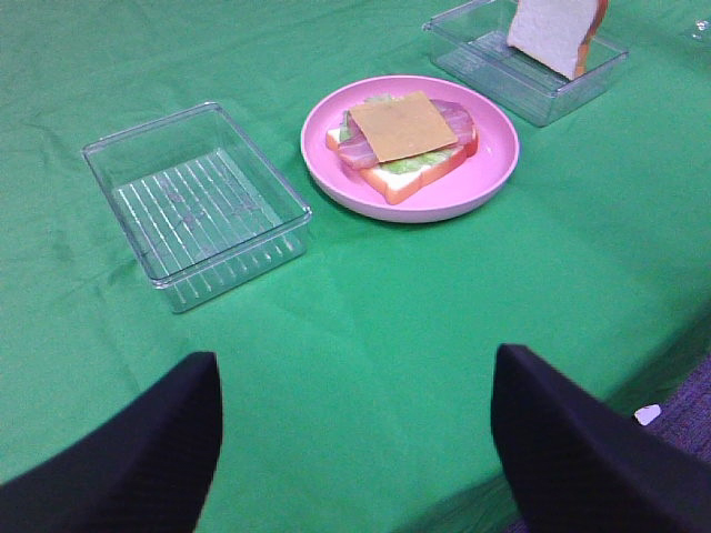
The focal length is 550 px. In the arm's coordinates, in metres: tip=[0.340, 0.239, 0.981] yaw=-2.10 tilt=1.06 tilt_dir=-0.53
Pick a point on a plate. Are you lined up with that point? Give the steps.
Plate: pixel (470, 185)
Where the gripper would land, going straight down: below the image
Gap right in the image ≈ 0.119 m
Gap up in the image ≈ 0.323 m
Image right, in the arm's axes = (cos(yaw), sin(yaw)) = (cos(-2.10), sin(-2.10)) = (-0.505, -0.863)
Image up, in the arm's axes = (-sin(yaw), cos(yaw)) = (0.863, -0.505)
Move = gap right · image right + gap up · image up = 0.119 · (-0.505, -0.863) + 0.323 · (0.863, -0.505) = (0.219, -0.266) m
New position = tip + move = (0.340, 0.239) + (0.219, -0.266) = (0.559, -0.027) m
Distance to move = √(0.219² + (-0.266)²) = 0.345 m
Lined up (within 0.02 m)? 0.345 ≥ 0.02, so no
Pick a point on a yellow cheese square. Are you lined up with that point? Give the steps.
Yellow cheese square: pixel (406, 127)
Where the gripper would land, going straight down: below the image
Gap right in the image ≈ 0.058 m
Gap up in the image ≈ 0.378 m
Image right, in the arm's axes = (cos(yaw), sin(yaw)) = (cos(-2.10), sin(-2.10)) = (-0.505, -0.863)
Image up, in the arm's axes = (-sin(yaw), cos(yaw)) = (0.863, -0.505)
Move = gap right · image right + gap up · image up = 0.058 · (-0.505, -0.863) + 0.378 · (0.863, -0.505) = (0.297, -0.241) m
New position = tip + move = (0.340, 0.239) + (0.297, -0.241) = (0.637, -0.002) m
Distance to move = √(0.297² + (-0.241)²) = 0.382 m
Lined up (within 0.02 m)? 0.382 ≥ 0.02, so no
